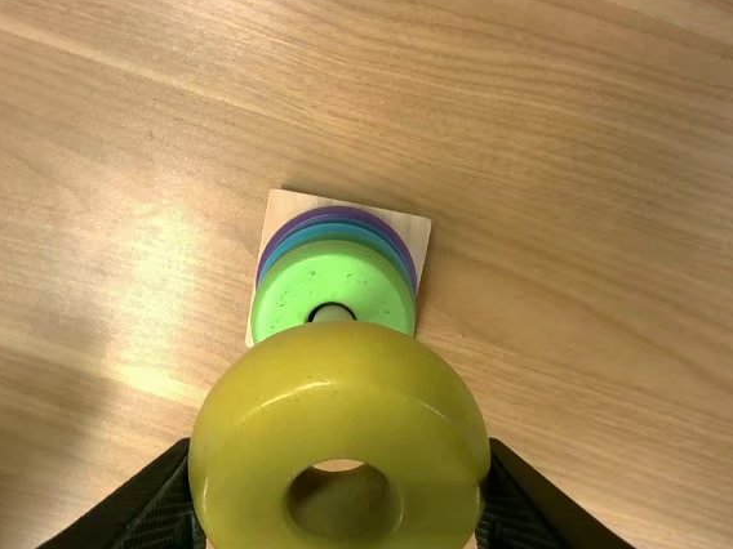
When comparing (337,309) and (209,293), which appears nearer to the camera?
(337,309)

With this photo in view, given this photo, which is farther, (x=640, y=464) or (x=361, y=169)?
(x=640, y=464)

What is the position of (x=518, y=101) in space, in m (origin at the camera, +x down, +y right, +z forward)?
(-0.091, 0.079, 0.267)

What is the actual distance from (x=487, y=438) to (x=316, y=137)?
21.2cm

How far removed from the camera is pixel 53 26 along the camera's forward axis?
249 mm

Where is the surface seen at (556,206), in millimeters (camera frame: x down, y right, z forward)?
(-37, 103, 276)

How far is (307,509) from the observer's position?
8.3 cm

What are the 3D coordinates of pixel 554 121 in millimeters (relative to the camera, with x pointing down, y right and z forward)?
(-81, 99, 269)

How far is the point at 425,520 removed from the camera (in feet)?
0.258

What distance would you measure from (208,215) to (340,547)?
0.218 meters

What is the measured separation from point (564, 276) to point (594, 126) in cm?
8.1

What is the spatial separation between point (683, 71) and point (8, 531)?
46.5 cm

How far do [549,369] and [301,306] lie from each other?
0.614ft

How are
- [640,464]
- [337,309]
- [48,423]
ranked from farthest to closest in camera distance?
[640,464] → [48,423] → [337,309]

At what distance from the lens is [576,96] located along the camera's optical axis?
26.8 cm

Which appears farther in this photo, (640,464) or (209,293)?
(640,464)

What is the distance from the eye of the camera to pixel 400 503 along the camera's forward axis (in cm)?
7.8

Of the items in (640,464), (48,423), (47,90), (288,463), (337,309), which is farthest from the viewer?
(640,464)

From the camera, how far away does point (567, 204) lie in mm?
276

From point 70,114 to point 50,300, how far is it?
103 mm

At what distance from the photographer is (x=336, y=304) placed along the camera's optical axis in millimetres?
158

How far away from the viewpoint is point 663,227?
28.1 centimetres

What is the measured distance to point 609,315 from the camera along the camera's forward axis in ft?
0.942
